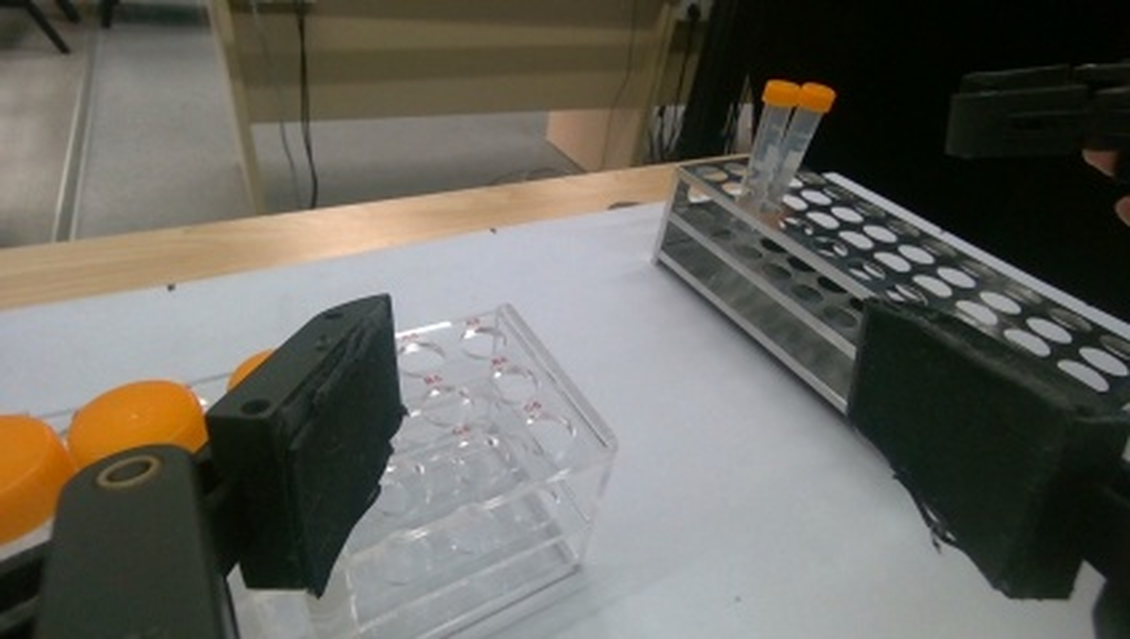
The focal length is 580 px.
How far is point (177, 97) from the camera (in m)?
2.308
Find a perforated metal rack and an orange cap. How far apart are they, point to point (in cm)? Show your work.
Perforated metal rack: pixel (787, 270), depth: about 33.2 cm
Orange cap: pixel (35, 467), depth: about 9.7 cm
Offset in the image plane: about 22.4 cm
Depth offset = 33.2 - 9.7 = 23.5 cm
Total distance = sqrt(offset in the image plane^2 + depth offset^2) = sqrt(22.4^2 + 23.5^2) = 32.5 cm
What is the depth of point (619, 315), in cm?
35.7
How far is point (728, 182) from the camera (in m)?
0.358
